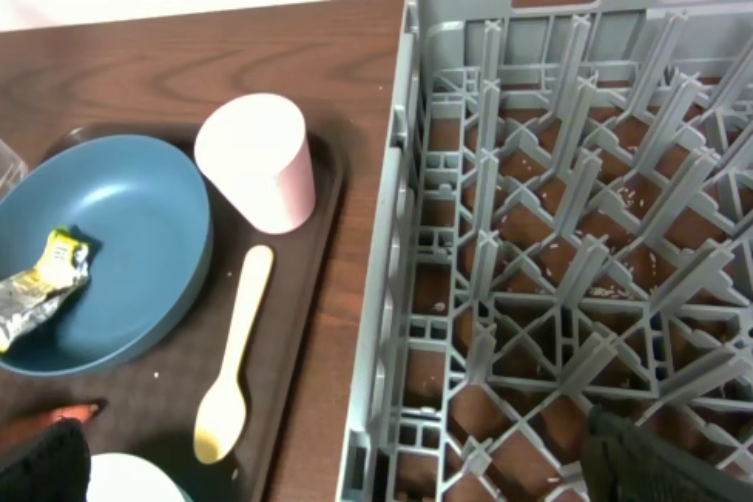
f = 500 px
- From this view, does the pink cup at <253, 149> appear wider than 7 cm? Reply YES or NO.
- YES.
- Hey, the place where the spoon at <222, 403> is: how would the pink cup at <253, 149> have to move to get there, in the camera's left/right, up/down and forward/back? Answer in centimeters. A rough figure will do.
- 2 cm left, 17 cm down and 1 cm back.
